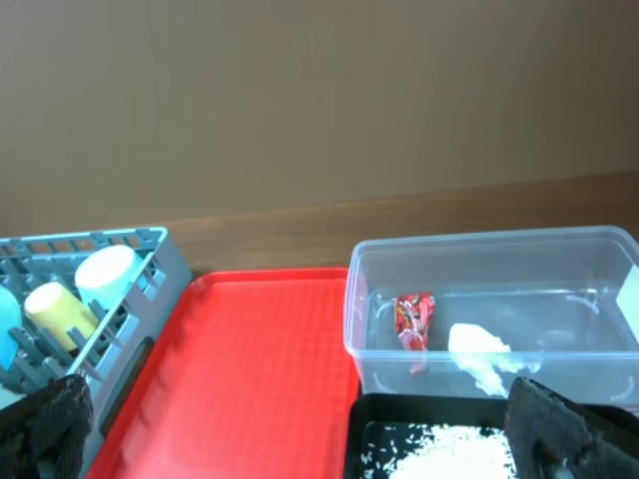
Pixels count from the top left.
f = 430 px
To line the gripper up with the black tray @ [377, 407] in its own frame, it must move 292mm down.
In the left-right direction, the black tray @ [377, 407] is displaced from the claw by 85mm right.
